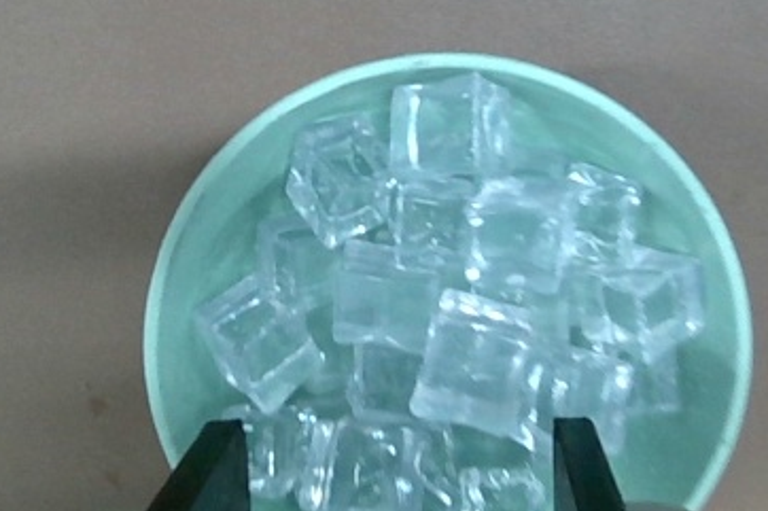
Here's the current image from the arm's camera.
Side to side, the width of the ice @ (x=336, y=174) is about 24 millimetres.
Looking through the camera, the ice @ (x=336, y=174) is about 188 millimetres away.
